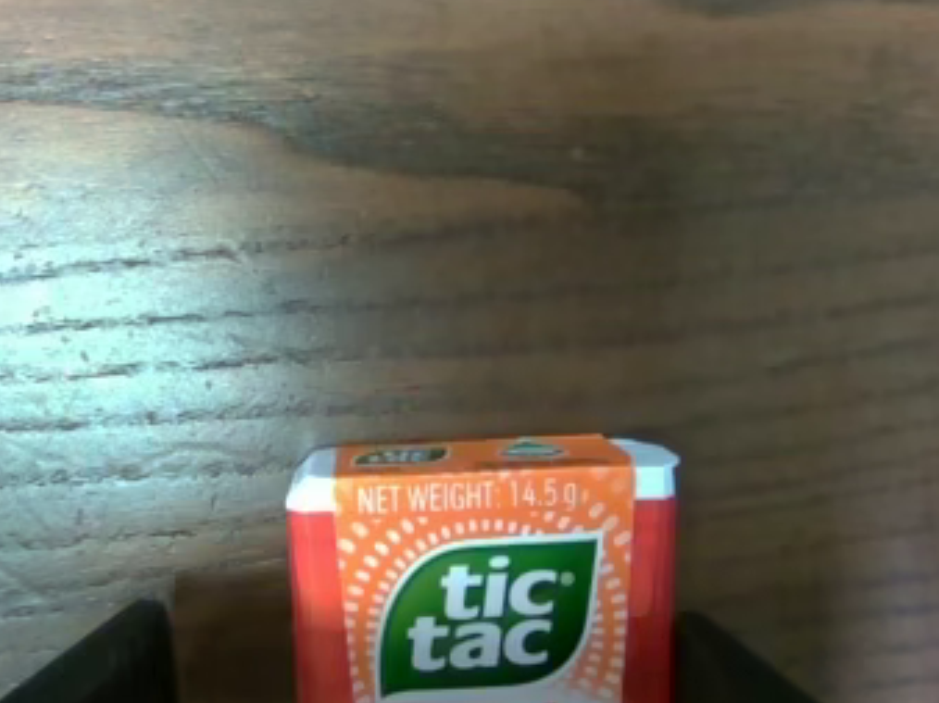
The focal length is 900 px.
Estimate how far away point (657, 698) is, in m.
0.086
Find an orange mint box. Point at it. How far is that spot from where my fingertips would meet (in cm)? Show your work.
Where the fingertips would meet: pixel (403, 669), depth ≈ 9.6 cm
Orange mint box: pixel (479, 546), depth ≈ 8.5 cm
Forward = object depth - fingertip depth = 8.5 - 9.6 = -1.1 cm
Right of the fingertips ≈ 0.7 cm
Down from the fingertips ≈ -1.6 cm
Total distance = √(forward² + right² + down²) = √((-1.1)² + 0.7² + (-1.6)²) = 2.1 cm
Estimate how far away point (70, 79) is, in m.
0.098
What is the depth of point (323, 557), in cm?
8.4
